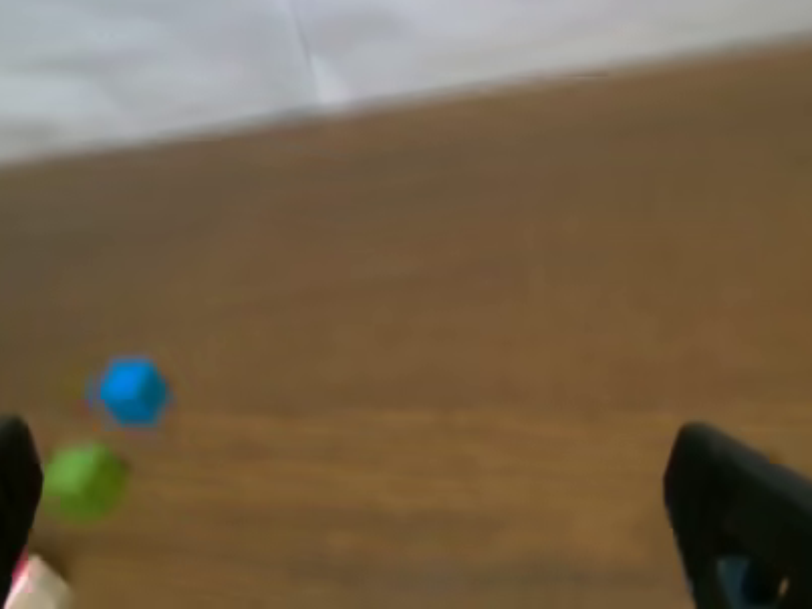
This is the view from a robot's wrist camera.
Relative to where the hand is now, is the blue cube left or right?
left

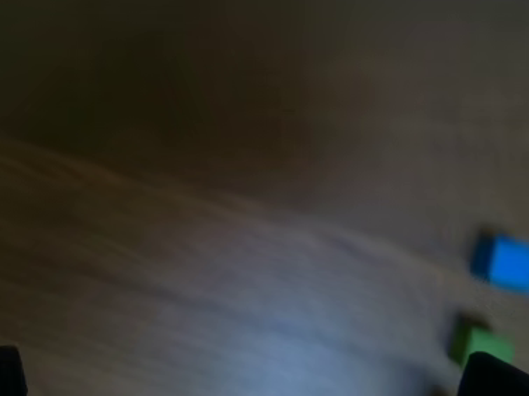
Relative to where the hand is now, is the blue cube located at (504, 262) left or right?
right

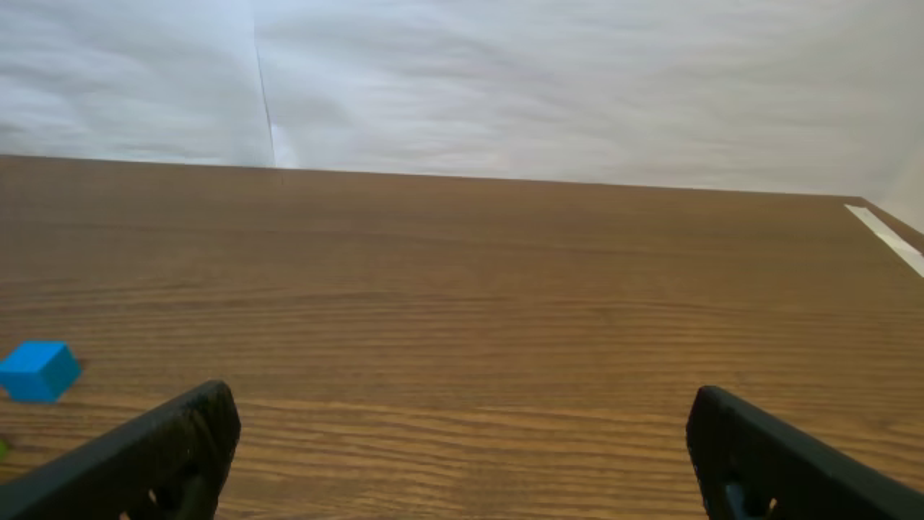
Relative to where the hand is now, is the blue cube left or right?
left

